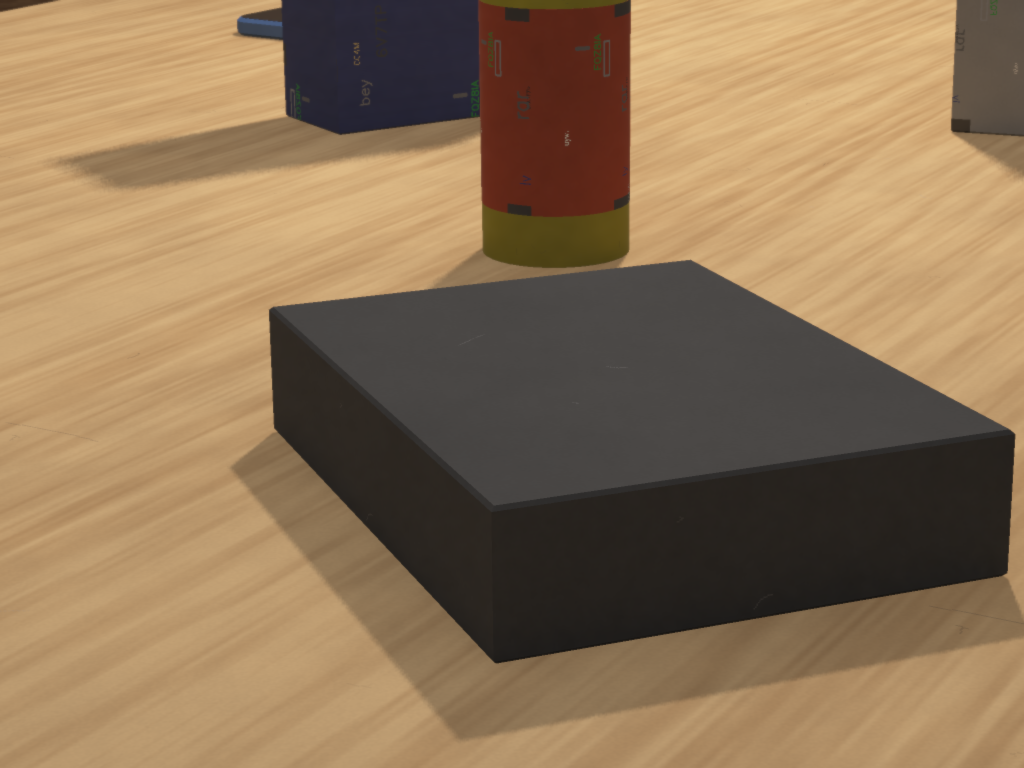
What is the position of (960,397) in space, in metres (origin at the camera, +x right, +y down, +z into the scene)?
(0.106, 0.003, 0.554)

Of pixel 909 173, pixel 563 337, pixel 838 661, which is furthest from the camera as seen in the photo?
pixel 909 173

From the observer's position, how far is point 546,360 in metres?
0.48

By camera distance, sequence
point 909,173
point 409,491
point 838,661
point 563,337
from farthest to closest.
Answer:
point 909,173 → point 563,337 → point 409,491 → point 838,661

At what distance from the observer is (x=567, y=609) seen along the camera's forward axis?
0.41 m

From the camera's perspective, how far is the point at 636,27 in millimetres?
1084

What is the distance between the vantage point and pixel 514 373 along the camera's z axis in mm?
476

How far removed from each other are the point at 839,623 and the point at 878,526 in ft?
0.07

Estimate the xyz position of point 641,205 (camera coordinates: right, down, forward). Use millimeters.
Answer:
(41, -57, 745)

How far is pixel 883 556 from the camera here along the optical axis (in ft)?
1.43

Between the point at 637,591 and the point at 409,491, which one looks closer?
the point at 637,591

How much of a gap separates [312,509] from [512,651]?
0.09 metres

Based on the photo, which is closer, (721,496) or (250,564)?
(721,496)

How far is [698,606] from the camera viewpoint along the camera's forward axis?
424 millimetres

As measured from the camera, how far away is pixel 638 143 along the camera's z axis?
0.84 m

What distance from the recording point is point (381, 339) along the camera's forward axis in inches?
19.71

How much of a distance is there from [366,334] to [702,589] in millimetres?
114

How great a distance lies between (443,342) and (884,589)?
0.371ft

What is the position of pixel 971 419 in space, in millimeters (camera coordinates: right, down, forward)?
(87, 7, 445)

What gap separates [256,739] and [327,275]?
0.969 ft

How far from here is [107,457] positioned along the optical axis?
1.706 ft

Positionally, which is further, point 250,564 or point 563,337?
point 563,337

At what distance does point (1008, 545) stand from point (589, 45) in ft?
0.83
